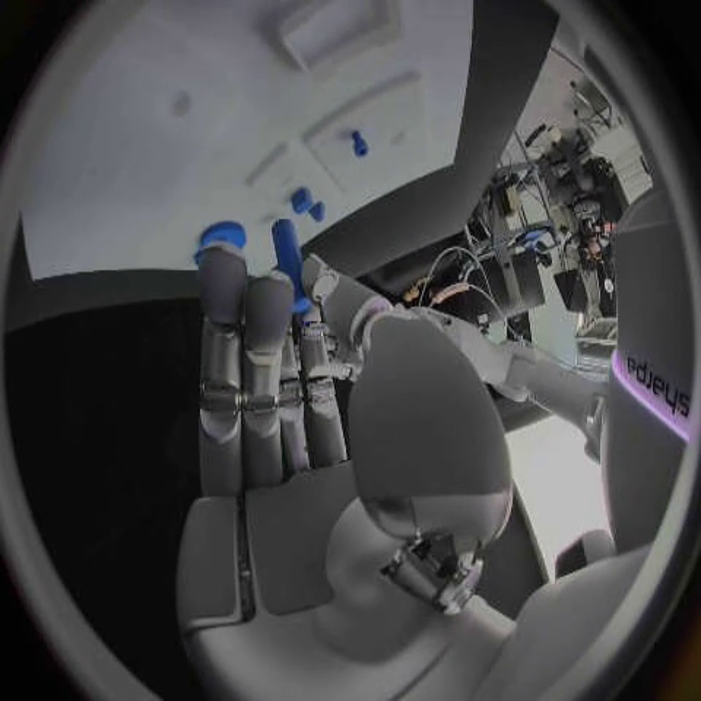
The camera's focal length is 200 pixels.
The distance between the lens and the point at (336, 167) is 7.3 inches.
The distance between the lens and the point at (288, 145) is 5.4 inches.
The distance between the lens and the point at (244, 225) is 8.5 inches.
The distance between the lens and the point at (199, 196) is 5.4 inches.
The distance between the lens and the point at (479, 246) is 37.4 inches.
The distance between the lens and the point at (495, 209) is 38.1 inches.
